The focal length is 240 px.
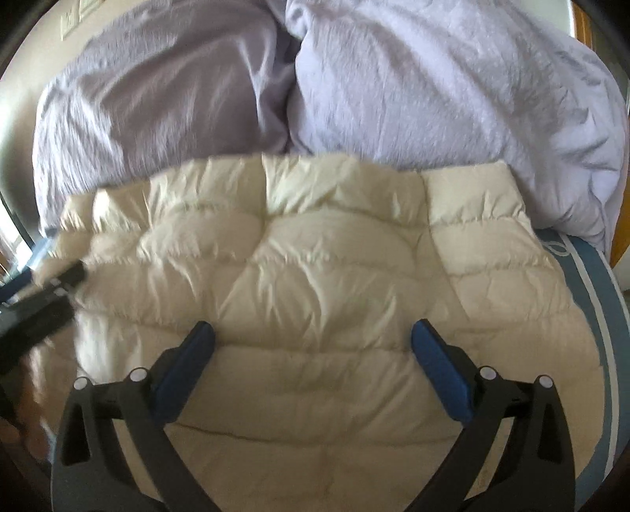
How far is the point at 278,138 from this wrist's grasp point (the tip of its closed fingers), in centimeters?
17.8

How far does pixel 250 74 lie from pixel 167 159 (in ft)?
0.40

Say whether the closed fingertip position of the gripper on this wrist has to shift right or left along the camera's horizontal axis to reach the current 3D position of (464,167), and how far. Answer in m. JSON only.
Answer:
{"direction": "right", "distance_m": 0.122}

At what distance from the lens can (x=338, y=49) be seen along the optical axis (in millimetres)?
134

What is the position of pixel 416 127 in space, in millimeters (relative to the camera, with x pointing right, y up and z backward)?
(78, 99, -156)

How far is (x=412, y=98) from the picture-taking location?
14.2 cm

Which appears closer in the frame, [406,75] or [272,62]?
[406,75]

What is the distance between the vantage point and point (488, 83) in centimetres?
11.9

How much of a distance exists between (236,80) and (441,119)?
191 millimetres

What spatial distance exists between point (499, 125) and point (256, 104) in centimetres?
22.7

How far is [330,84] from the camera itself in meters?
0.15

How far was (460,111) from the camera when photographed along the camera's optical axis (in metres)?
0.14

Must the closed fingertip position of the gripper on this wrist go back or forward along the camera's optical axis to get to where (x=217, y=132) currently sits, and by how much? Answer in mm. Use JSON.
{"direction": "forward", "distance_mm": 81}

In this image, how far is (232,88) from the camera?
18.5 centimetres

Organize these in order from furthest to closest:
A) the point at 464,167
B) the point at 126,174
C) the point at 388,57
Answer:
the point at 126,174 > the point at 464,167 > the point at 388,57

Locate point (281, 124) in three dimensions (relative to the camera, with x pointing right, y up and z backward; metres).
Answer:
(-0.033, 0.124, -0.203)

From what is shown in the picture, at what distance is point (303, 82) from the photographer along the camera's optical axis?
16.0cm

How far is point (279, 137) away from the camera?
0.703 ft

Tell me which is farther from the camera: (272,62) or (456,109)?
(272,62)

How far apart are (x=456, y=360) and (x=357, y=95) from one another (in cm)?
18.2

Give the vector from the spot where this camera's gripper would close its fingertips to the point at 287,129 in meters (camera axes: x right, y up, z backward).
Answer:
(-0.028, 0.155, -0.076)

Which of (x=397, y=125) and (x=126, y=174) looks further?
(x=126, y=174)

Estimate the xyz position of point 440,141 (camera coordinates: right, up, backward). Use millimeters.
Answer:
(100, 91, -159)

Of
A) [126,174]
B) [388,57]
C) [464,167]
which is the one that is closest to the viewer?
[388,57]

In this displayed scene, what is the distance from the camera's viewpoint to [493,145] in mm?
144

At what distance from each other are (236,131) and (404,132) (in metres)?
0.17
